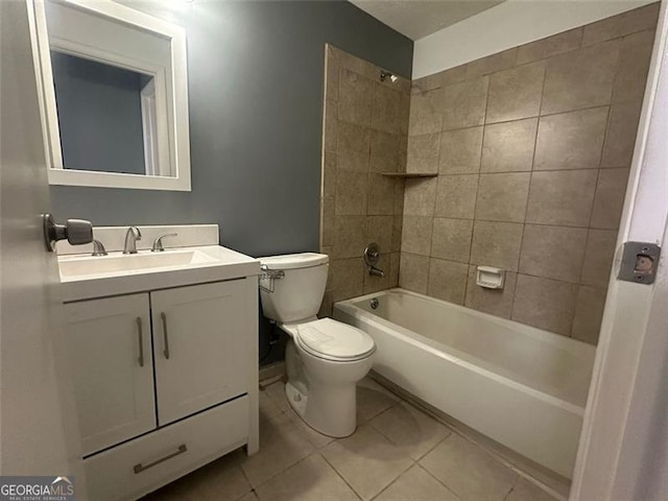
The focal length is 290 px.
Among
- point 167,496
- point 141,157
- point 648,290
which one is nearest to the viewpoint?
point 648,290

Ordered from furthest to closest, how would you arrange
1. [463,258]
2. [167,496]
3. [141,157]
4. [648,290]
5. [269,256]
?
[463,258], [269,256], [141,157], [167,496], [648,290]

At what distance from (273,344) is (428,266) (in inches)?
50.4

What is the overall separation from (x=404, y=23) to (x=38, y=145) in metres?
2.25

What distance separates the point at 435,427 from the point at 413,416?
0.12m

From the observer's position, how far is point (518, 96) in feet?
5.78

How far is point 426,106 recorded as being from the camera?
2.21 metres

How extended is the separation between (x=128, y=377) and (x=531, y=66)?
245cm

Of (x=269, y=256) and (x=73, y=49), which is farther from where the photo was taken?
(x=269, y=256)

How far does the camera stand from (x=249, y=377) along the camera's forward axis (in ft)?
4.01

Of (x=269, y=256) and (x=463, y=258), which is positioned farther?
(x=463, y=258)

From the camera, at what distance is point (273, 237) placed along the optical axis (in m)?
1.77

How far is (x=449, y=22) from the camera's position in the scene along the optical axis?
198cm

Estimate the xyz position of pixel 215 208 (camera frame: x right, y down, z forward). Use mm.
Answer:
(-617, -220, 1530)

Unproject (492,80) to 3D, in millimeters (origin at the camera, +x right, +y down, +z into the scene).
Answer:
(1001, -1074, 1860)

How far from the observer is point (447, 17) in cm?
193

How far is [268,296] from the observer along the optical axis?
1588 millimetres

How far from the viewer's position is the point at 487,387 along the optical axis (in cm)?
131

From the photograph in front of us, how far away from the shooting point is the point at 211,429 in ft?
3.76

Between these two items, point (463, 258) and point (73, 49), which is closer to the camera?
point (73, 49)

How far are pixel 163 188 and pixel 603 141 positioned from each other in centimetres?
219

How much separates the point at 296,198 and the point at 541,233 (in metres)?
1.47

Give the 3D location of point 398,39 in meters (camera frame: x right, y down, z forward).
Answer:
(0.47, -1.54, 2.13)
